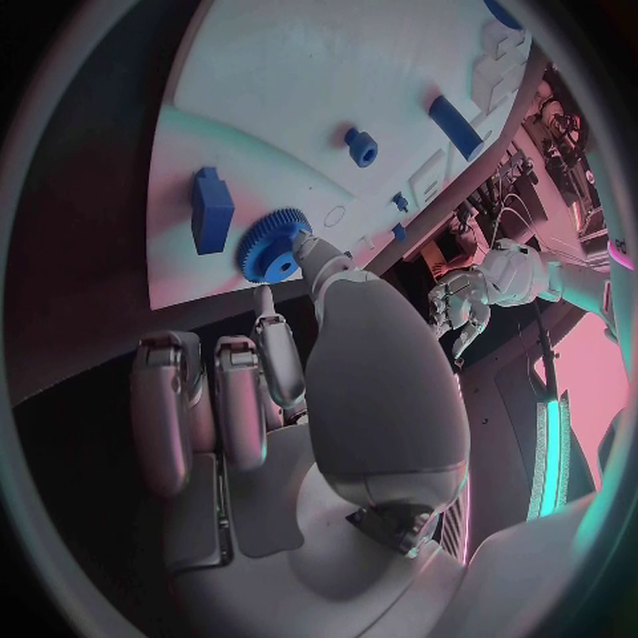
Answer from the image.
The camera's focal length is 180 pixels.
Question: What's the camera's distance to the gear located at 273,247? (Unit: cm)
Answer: 11.8 centimetres

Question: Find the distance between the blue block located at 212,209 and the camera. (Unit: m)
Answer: 0.054 metres

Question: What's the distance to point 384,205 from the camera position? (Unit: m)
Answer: 0.195 metres

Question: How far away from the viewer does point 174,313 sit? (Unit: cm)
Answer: 14.0 centimetres

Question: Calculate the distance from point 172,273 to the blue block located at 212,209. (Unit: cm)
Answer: 6.8 centimetres

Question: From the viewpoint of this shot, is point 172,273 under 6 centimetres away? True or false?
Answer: false

